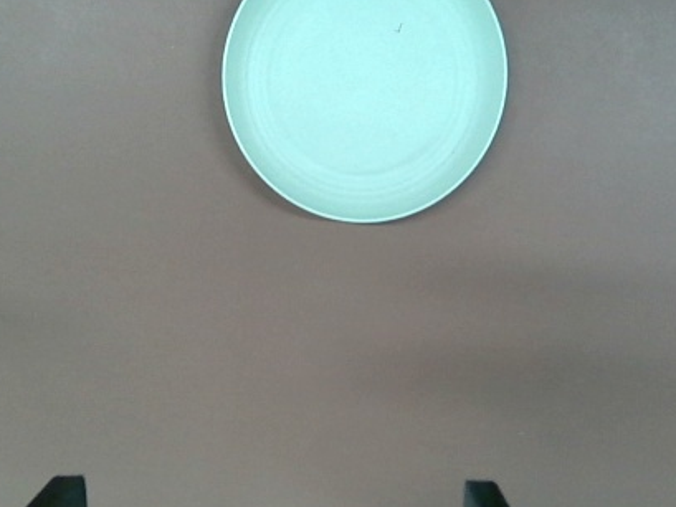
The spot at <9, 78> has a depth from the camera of 0.516 meters.
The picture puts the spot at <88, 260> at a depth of 0.552 meters.
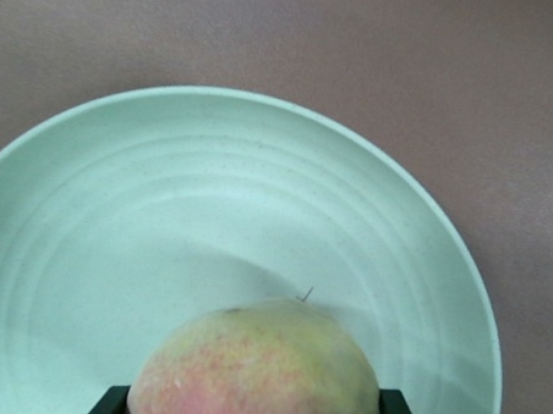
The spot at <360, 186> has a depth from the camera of 0.176 meters.
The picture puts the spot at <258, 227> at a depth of 0.188 meters.
